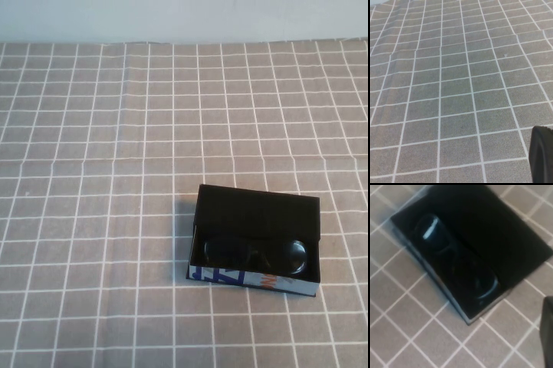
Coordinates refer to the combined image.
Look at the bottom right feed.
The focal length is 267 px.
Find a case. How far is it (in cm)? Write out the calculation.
Location: (500, 229)
Endpoints: (428, 273), (509, 207)
Size in the image = sqrt((509 - 428)^2 + (273 - 207)^2) = 104 px
Real size ≈ 13.3 cm
Depth = focal length * real size / size in the image = 267 * 13.3 / 104 = 34.1 cm
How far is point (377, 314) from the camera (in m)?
0.333
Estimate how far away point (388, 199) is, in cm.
39.2
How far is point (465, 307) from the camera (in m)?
0.302
